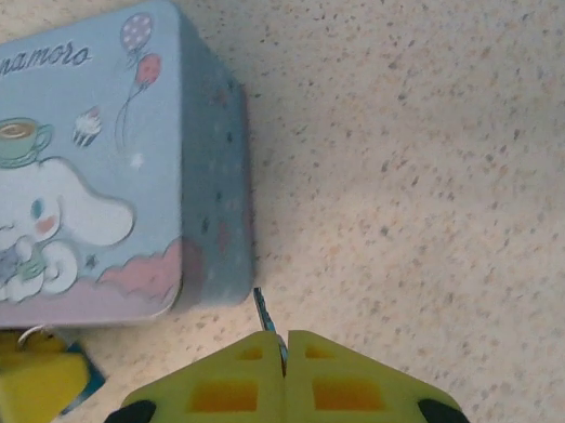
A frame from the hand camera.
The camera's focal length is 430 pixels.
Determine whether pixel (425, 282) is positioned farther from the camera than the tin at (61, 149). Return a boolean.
True
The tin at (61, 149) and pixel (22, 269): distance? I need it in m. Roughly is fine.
0.05 meters.
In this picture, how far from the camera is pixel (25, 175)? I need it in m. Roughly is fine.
0.18 meters.
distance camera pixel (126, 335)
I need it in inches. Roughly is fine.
10 inches.
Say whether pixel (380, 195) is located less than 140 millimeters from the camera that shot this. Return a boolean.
False
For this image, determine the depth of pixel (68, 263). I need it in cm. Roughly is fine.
16 centimeters.
